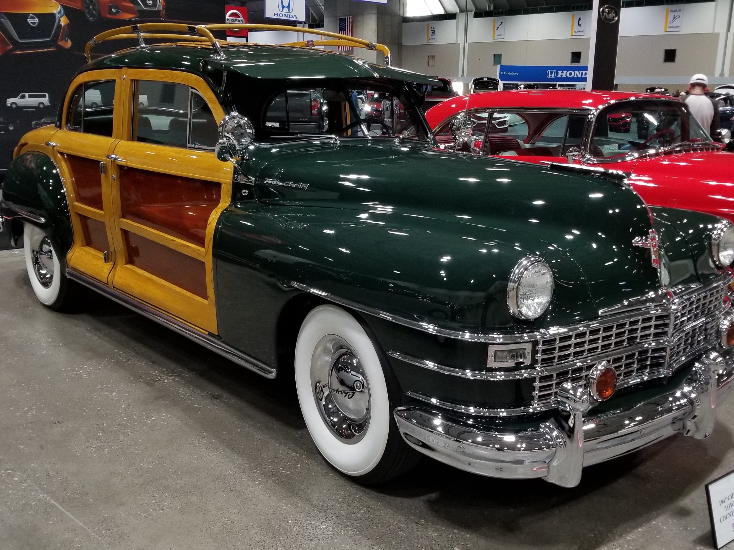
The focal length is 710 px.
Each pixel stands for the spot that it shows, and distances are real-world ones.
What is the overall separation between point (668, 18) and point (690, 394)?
21.0 meters

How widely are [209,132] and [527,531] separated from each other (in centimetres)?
229

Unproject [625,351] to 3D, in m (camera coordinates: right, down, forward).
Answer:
(0.92, 0.27, 2.48)

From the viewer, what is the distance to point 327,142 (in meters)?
3.50

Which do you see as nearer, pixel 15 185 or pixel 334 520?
pixel 334 520

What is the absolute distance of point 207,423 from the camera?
132 inches

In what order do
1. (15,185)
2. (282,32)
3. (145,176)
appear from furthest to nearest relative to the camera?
(282,32), (15,185), (145,176)

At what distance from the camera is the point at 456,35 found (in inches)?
1008

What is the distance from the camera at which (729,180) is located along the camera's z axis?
4.43 meters

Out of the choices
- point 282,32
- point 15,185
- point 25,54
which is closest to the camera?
point 15,185

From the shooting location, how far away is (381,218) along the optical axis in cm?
276

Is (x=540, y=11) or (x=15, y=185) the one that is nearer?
(x=15, y=185)

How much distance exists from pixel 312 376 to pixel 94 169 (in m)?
2.18

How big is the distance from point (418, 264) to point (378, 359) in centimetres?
39

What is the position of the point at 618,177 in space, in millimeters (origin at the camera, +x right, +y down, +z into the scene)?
(1016, -393, 2829)

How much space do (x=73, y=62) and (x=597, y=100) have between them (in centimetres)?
825

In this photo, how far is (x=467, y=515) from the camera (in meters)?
2.60

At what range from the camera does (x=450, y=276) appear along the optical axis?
2294 millimetres

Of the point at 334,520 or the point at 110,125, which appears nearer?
the point at 334,520

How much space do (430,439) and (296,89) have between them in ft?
6.40

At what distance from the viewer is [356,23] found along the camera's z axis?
23.7 meters

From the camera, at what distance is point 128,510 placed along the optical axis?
105 inches

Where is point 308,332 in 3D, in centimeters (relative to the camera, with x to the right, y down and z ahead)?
(-23, 23, 287)
